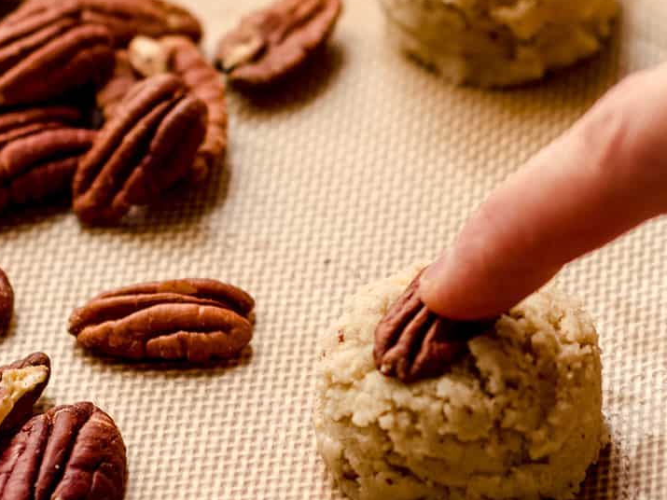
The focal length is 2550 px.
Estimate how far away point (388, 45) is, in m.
0.474
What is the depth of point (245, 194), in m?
0.445
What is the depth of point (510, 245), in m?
0.356
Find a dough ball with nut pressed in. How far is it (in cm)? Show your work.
Location: (464, 416)
Opposite edges: (315, 429), (599, 402)
Span in pixels = sqrt((599 - 315)^2 + (429 - 402)^2) = 285 px
Physical span: about 4.3 cm
Depth = focal length * physical span / span in pixels = 2550 * 4.3 / 285 = 38.5 cm
